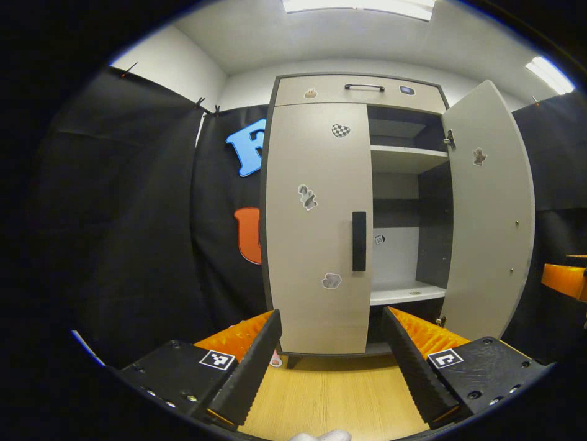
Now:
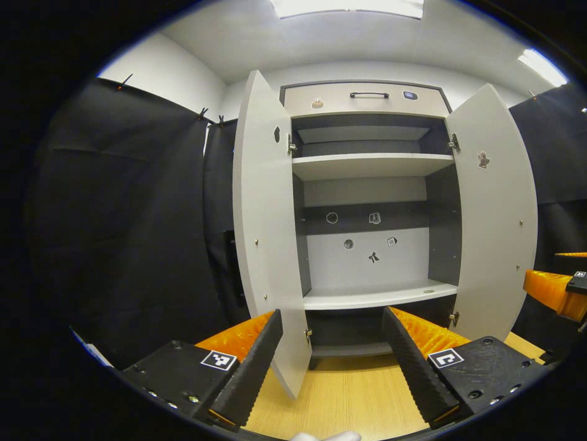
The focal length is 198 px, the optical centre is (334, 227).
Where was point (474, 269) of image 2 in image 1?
[464, 271]
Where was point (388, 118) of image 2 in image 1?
[382, 112]
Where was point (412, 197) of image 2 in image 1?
[404, 195]
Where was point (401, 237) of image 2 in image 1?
[390, 236]
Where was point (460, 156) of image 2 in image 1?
[454, 153]
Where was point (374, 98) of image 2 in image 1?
[369, 90]
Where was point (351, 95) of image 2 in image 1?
[346, 87]
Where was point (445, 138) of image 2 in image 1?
[441, 135]
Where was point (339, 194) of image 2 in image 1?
hidden
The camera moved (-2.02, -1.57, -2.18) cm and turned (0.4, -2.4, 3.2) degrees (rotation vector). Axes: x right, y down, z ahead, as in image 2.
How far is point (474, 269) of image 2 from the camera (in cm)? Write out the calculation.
In image 1: (464, 271)
Lens distortion: too large to triangulate
Depth by eye ≈ 39.7 cm
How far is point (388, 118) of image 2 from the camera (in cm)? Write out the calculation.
In image 1: (382, 112)
Lens distortion: too large to triangulate
Depth by eye ≈ 47.0 cm
